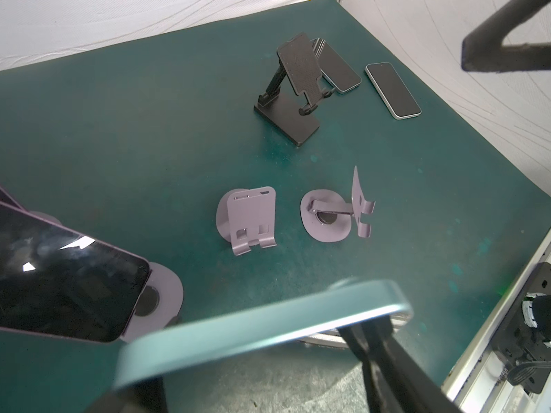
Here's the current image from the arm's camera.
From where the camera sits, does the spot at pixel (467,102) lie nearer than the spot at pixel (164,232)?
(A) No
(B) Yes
(A)
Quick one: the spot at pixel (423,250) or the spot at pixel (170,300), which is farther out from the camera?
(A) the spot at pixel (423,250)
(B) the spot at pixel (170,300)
(A)
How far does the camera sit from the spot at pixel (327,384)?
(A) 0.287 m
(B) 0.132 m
(A)
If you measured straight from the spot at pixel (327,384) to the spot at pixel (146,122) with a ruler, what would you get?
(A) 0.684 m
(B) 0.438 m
(B)
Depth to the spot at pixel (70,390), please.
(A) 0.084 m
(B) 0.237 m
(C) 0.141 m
(B)
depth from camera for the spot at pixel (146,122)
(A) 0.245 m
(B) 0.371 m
(B)
